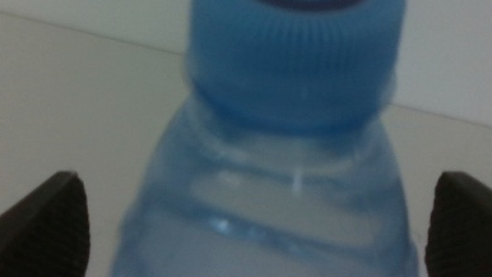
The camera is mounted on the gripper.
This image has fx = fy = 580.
| fingers to the blue cap forward along the gripper's pointing direction | 227 mm |
| the blue cap lateral displacement relative to the gripper | 32 mm to the right |
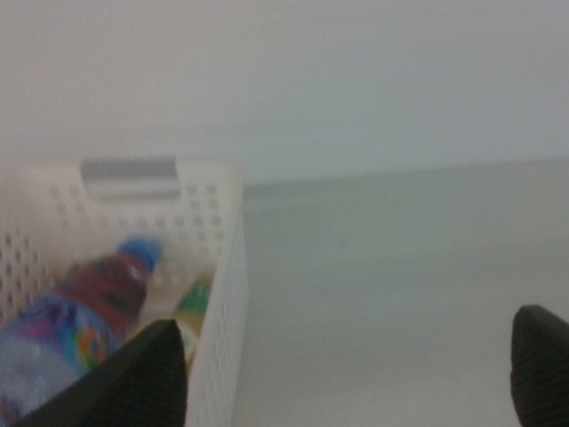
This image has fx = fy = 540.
| fingers to the blue cap forward along the gripper's pointing direction | 306 mm |
| the blue cap lateral displacement relative to the gripper | 166 mm to the left |
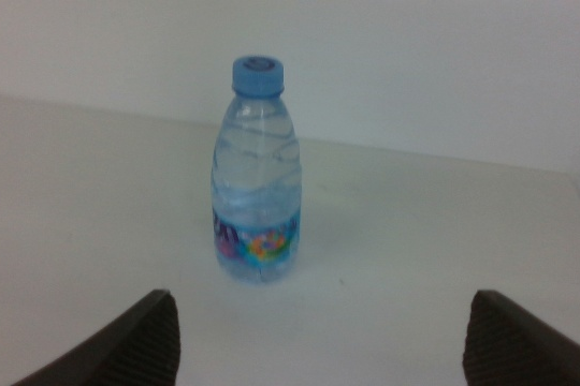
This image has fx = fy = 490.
| fingers to the blue cap forward along the gripper's pointing direction | 209 mm |
| the blue cap lateral displacement relative to the gripper | 33 mm to the left |
